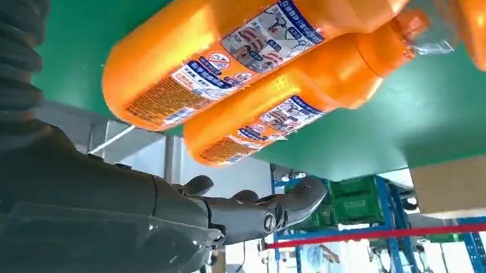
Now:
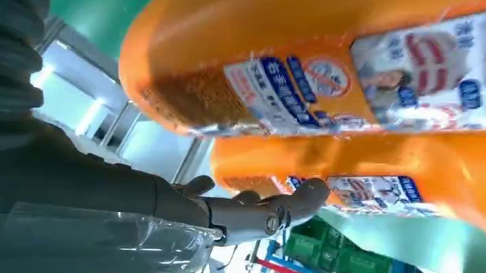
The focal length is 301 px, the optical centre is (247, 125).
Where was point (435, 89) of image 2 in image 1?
[261, 47]
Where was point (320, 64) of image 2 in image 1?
[213, 55]
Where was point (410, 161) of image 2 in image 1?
[289, 86]
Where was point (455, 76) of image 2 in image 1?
[264, 40]
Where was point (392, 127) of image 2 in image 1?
[261, 70]
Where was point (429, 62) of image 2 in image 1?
[251, 38]
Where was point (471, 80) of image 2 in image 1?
[270, 39]
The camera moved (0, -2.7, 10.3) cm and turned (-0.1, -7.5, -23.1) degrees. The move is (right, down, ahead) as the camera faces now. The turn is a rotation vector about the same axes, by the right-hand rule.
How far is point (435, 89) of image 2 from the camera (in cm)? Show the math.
In image 1: (261, 47)
Lens distortion: small
With the camera's turn undone = (261, 47) rotated by (0.1, 7.5, 23.1) degrees = (330, 65)
Shift in x = 330 − 435 = -105 px
Pixels from centre = 330 − 247 = 83 px
Depth = (focal length × move right − pixels from centre × move ahead) / shift = (301 × 0 − 83 × 10.3) / (-105) = (0 − 854.9) / (-105) = -854.9 / (-105) = 8.1 cm
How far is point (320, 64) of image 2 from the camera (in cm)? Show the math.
In image 1: (213, 55)
Lens distortion: small
With the camera's turn undone = (213, 55) rotated by (0.1, 7.5, 23.1) degrees = (282, 55)
Shift in x = 282 − 320 = -38 px
Pixels from centre = 282 − 247 = 35 px
Depth = (focal length × move right − pixels from centre × move ahead) / shift = (301 × 0 − 35 × 10.3) / (-38) = (0 − 360.5) / (-38) = -360.5 / (-38) = 9.5 cm
